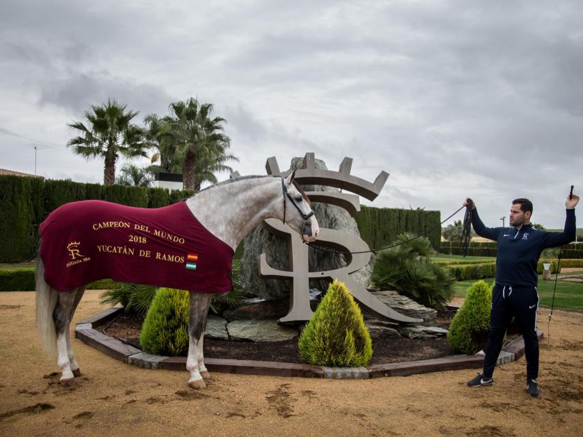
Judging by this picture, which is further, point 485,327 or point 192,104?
point 192,104

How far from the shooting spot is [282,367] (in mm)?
5066

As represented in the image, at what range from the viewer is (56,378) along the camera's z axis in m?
4.68

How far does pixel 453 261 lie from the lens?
2306 centimetres

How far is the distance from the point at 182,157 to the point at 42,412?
85.2 feet

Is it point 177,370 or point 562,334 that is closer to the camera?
point 177,370

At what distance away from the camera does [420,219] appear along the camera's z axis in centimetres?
2783

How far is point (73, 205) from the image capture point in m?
4.46

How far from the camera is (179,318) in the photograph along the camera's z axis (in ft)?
18.1

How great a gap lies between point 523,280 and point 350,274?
311 cm

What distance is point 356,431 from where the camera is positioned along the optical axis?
354 cm

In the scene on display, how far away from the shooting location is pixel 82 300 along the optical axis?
10406mm

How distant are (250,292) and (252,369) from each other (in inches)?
109

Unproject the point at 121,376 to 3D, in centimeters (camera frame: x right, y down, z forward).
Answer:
(-184, 172, 482)

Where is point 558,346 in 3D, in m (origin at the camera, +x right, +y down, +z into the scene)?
(4.09, 1.96, 6.78)

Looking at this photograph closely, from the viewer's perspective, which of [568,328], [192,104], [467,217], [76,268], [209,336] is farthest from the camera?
[192,104]

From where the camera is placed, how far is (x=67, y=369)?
449 centimetres

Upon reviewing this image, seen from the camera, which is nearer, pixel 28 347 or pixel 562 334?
pixel 28 347

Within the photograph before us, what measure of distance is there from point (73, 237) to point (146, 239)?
2.28 feet

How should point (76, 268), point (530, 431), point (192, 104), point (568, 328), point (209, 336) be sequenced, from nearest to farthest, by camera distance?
point (530, 431) → point (76, 268) → point (209, 336) → point (568, 328) → point (192, 104)

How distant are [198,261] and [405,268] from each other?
557cm

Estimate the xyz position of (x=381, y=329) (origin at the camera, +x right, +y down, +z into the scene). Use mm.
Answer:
(1429, 1766, 7059)

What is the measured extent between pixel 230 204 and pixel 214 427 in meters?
2.18
